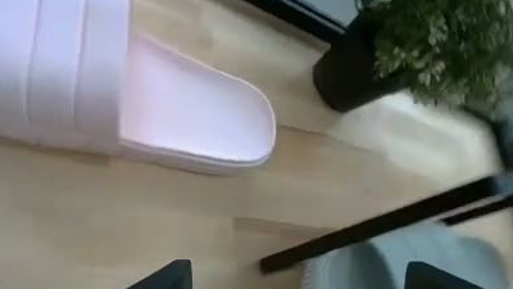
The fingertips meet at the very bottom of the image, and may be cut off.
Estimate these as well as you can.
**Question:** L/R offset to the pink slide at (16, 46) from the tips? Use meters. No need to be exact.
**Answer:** Left: 0.14 m.

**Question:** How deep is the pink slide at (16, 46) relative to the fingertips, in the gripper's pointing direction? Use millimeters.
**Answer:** 131 mm.

